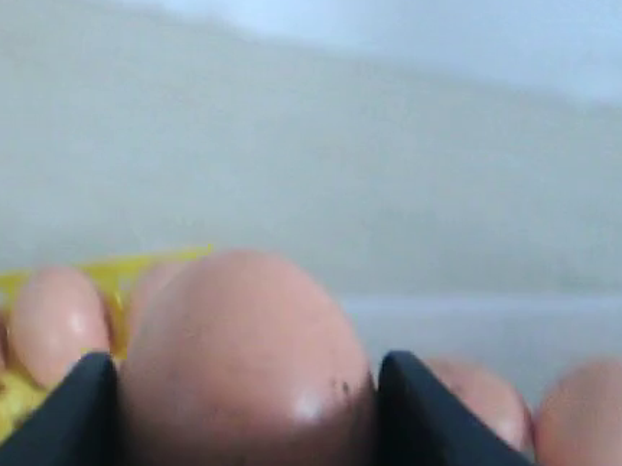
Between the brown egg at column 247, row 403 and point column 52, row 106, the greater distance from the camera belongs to point column 52, row 106.
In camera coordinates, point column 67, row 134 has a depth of 0.478 m.
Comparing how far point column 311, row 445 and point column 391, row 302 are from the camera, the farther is point column 391, row 302.
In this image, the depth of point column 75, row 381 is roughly 0.103 m.
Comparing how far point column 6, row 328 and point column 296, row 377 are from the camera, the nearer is point column 296, row 377.
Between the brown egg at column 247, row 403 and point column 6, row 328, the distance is 0.242 m.
